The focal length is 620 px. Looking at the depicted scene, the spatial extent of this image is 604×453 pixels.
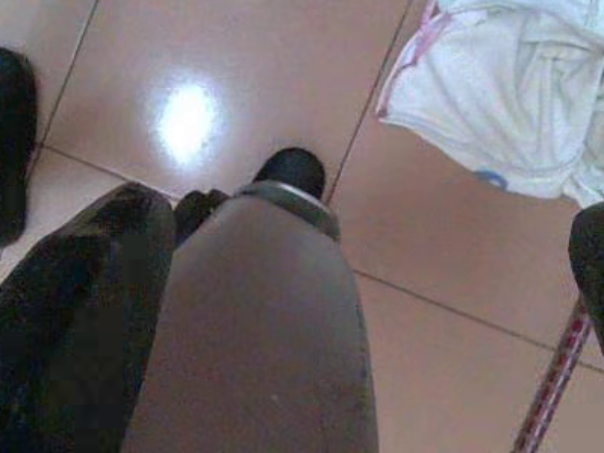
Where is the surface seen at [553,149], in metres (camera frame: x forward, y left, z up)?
(0.637, -0.267, 0.082)

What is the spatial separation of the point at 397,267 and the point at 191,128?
0.27 m

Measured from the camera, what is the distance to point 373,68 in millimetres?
635

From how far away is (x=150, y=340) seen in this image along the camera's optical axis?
0.299 feet

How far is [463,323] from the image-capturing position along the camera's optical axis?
2.252 feet

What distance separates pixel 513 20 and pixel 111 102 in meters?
0.42

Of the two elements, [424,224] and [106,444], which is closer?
[106,444]

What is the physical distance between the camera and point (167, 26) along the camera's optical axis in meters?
0.62

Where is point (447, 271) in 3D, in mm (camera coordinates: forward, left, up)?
(675, -160, -49)

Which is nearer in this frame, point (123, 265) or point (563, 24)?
point (123, 265)

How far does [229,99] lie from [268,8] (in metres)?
0.10

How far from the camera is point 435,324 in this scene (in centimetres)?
68.6

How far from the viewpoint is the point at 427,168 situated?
25.82 inches

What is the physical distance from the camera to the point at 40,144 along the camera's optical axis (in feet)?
2.09

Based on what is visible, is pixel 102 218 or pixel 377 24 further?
pixel 377 24

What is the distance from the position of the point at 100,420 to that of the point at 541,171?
0.64 m

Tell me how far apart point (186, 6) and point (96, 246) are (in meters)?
0.60

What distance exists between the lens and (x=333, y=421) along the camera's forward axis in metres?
0.12

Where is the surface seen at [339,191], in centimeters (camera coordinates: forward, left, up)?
(65.6, -4.1, 3.9)

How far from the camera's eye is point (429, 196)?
0.66m

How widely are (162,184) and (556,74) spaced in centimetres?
42.7
